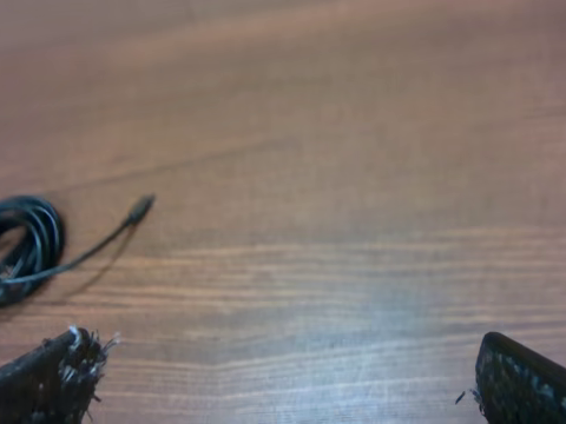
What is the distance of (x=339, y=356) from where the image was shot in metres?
0.255

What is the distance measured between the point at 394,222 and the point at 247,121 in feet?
0.620

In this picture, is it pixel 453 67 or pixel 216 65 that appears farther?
pixel 216 65

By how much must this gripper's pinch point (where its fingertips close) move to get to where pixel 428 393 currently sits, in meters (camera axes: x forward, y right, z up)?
(0.137, 0.088, -0.078)

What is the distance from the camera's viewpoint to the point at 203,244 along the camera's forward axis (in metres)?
0.324

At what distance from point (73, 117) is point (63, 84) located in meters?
0.083

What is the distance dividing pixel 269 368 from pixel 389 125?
24.3 centimetres

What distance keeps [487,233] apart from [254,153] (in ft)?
0.707

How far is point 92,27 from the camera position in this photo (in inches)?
22.04

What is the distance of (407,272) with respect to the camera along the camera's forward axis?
27.8 centimetres

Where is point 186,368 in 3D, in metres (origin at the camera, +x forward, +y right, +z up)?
(0.268, -0.067, -0.109)

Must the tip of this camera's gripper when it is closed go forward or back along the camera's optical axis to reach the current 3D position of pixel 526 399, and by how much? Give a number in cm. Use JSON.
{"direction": "back", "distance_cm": 1.8}

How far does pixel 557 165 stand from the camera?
30.6cm

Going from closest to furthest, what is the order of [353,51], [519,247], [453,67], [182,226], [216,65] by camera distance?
[519,247] → [182,226] → [453,67] → [353,51] → [216,65]

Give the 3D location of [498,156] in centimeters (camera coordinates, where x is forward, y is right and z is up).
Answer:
(32.1, 18.4, 4.8)

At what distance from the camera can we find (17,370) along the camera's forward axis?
0.227 feet

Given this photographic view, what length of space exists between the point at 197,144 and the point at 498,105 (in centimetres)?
29.5

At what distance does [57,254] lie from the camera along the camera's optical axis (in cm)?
33.5

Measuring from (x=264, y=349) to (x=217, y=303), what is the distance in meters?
0.052

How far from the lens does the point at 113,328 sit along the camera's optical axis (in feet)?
0.969

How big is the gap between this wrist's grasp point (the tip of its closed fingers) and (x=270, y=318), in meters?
0.188

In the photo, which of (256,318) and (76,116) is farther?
(76,116)

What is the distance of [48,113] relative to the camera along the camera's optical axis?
472 millimetres

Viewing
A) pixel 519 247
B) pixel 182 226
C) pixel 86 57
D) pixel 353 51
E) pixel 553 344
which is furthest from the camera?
pixel 86 57

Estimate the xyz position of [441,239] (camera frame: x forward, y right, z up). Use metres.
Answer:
(0.288, 0.121, -0.021)

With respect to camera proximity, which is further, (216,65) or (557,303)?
(216,65)

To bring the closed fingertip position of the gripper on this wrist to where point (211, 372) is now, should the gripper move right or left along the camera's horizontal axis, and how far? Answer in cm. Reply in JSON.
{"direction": "left", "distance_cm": 5.1}
